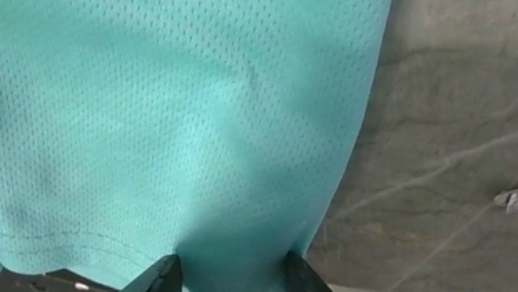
remaining fingertip advance to the teal fabric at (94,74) in centimetres? Return JSON. -> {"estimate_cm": 1.4}
Relative to my fingertips, how far to the side is the teal fabric in centimetres? Return JSON. Use signs: + is left. -> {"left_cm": 2.9}
